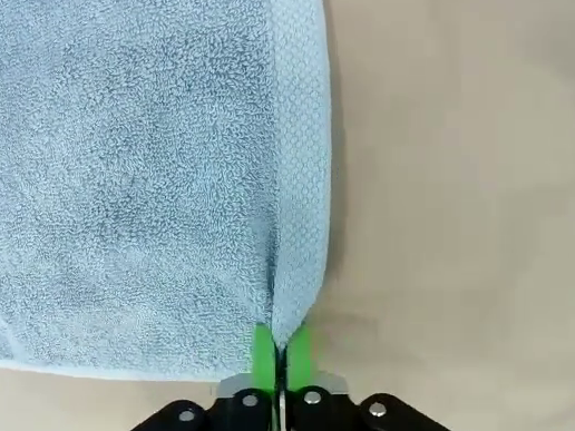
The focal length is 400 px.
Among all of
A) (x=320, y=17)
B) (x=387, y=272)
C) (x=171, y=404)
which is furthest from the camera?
(x=387, y=272)

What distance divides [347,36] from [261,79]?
3.2cm

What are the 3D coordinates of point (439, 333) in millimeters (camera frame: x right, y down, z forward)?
(61, 46, 149)

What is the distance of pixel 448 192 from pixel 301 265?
0.191 ft

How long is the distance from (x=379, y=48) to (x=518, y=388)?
0.157 meters

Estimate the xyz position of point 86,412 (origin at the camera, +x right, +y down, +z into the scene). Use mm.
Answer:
(-105, 102, 175)

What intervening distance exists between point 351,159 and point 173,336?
100mm

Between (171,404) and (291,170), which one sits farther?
(291,170)

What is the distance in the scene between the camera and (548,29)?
0.116 meters

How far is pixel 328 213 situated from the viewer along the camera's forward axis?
5.40 inches

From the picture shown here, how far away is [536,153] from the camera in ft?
0.420

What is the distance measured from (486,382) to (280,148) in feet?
0.437

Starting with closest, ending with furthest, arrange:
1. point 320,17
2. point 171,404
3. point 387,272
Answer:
point 171,404 → point 320,17 → point 387,272

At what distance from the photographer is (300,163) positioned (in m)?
0.134

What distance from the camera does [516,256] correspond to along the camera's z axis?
138mm

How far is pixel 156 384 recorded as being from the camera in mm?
165

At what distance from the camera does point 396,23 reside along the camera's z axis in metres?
0.121

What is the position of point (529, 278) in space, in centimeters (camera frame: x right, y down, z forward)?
(9.7, 2.4, 14.0)

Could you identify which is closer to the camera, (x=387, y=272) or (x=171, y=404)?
(x=171, y=404)

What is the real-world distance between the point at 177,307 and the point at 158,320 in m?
0.011

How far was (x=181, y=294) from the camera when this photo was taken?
152mm

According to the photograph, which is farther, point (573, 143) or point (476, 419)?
point (476, 419)

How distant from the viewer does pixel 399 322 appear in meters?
0.149
